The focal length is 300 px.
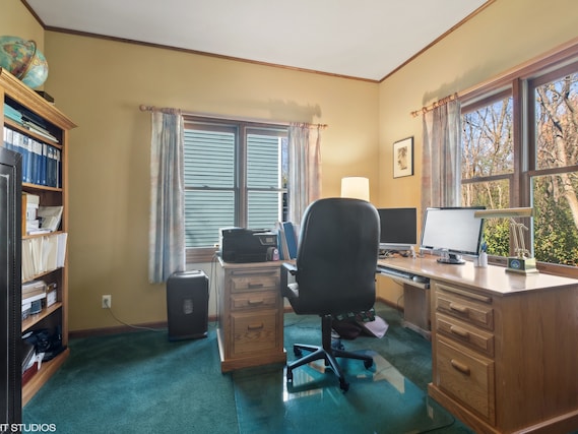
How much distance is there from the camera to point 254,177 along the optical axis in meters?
3.34

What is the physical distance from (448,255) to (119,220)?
2987 mm

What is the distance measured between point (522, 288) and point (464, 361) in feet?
1.64

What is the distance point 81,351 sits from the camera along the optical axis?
8.23 feet

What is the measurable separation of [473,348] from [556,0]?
2.24 m

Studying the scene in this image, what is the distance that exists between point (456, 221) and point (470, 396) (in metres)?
1.20

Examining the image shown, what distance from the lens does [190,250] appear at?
3110 mm

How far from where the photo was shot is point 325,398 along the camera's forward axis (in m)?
1.81

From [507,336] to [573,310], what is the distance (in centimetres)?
48

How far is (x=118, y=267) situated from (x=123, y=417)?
151 centimetres

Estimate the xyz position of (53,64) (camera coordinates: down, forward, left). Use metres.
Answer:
(-1.36, 2.73, 2.10)

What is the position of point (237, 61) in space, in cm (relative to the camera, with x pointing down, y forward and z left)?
(-166, 319, 55)

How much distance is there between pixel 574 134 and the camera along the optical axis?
189 cm

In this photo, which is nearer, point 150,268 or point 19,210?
point 19,210

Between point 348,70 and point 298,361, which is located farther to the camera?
point 348,70

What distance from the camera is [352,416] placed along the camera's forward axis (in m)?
1.65

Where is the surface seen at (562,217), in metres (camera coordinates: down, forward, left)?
(0.00, 1.95, -1.86)

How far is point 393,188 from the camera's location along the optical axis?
3.49 meters

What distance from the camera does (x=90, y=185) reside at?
2820mm

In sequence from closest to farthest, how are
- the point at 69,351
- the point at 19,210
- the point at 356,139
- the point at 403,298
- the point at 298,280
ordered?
1. the point at 19,210
2. the point at 298,280
3. the point at 69,351
4. the point at 403,298
5. the point at 356,139

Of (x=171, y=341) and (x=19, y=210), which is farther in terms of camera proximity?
(x=171, y=341)

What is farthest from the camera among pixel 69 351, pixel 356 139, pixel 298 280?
pixel 356 139

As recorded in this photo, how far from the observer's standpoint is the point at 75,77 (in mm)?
2781
